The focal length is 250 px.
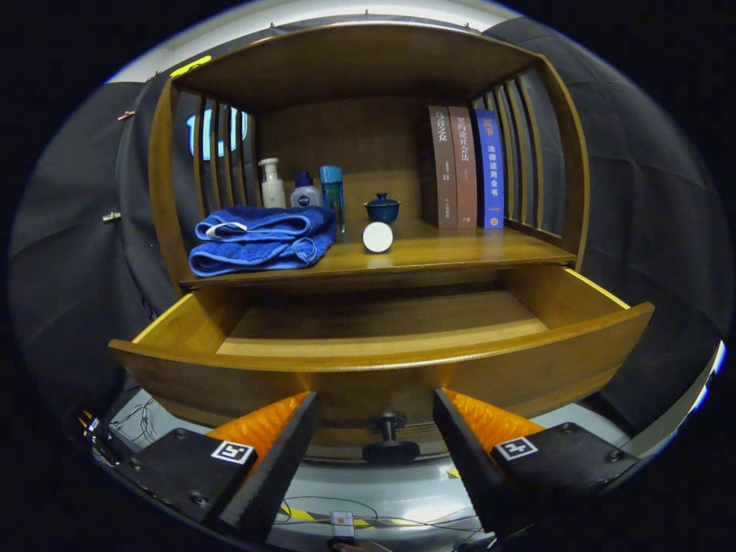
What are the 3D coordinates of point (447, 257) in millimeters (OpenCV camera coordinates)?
(90, -25, 274)

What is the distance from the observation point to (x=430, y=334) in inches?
12.61

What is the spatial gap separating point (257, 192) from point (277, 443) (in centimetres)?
55.1

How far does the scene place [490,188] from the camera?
38.4 centimetres

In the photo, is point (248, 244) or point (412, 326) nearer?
point (248, 244)

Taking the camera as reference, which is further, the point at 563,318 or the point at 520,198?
the point at 520,198

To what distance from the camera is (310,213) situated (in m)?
0.31

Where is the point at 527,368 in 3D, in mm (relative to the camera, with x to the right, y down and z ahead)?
(100, 66, 124)

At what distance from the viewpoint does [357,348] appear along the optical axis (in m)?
0.31

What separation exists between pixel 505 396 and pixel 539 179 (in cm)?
35.7

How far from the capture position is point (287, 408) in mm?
108

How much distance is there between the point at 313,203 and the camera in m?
0.46

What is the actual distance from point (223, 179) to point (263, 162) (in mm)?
84

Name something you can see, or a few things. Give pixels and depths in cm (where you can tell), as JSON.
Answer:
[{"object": "countertop", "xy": [460, 248], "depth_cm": 30.3}, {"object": "white pump bottle", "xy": [272, 184], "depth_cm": 42.4}, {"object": "blue-capped bottle", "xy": [304, 192], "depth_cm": 44.8}, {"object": "pale floor", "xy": [369, 498]}, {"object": "small blue lidded cup", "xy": [383, 208], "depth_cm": 44.9}, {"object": "wooden drawer", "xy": [384, 361]}]

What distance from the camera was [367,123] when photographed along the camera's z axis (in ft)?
1.58

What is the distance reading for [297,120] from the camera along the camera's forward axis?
47.5cm

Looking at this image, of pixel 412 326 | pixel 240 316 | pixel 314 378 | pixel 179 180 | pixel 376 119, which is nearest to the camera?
pixel 314 378

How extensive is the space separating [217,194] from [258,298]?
23.4 cm
